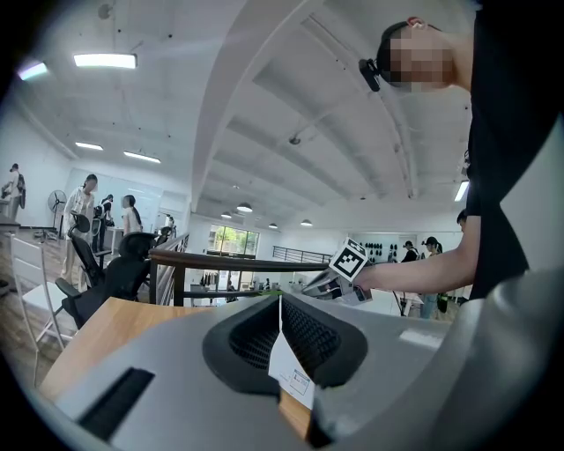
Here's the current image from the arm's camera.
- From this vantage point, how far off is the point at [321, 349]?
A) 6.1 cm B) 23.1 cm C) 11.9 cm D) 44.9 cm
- A
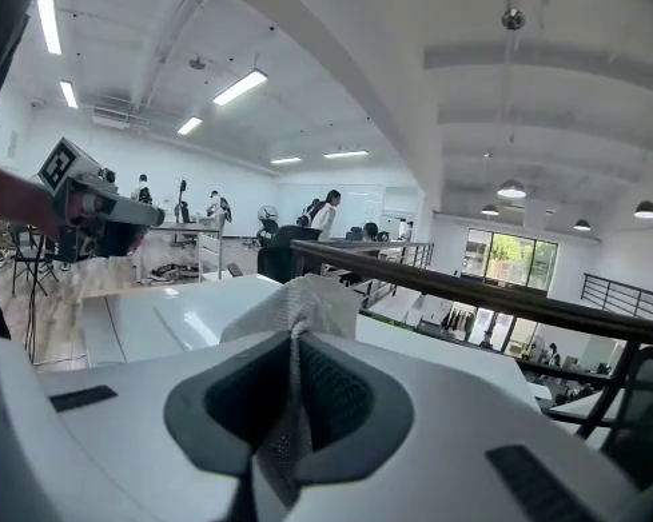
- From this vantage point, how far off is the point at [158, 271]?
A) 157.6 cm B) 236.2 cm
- B
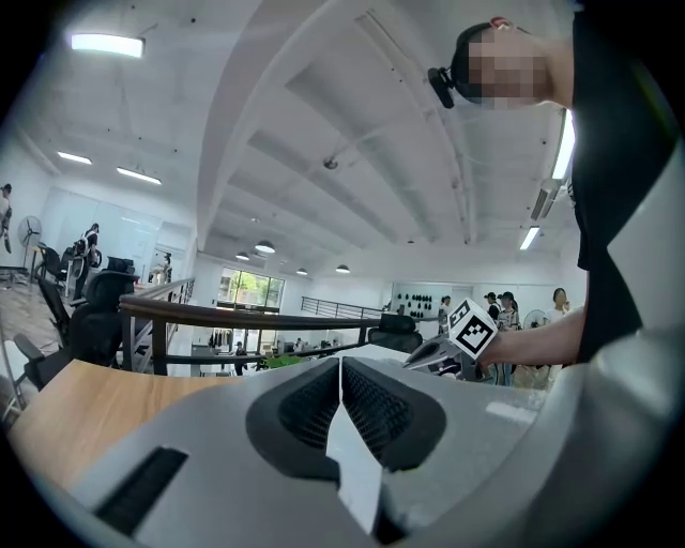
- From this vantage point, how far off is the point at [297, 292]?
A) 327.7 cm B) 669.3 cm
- B
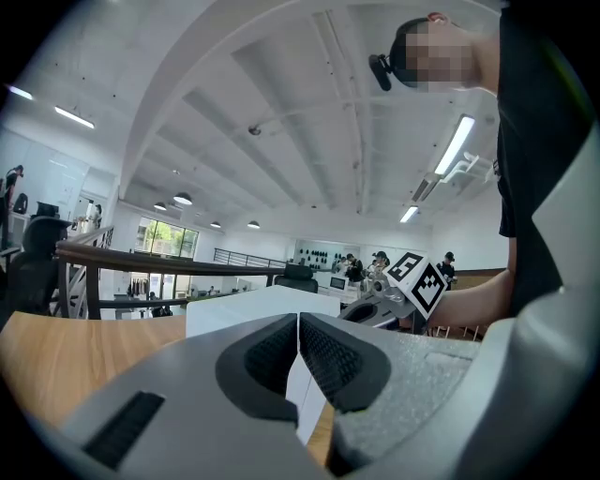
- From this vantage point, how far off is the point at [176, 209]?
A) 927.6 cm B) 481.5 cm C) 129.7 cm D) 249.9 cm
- B
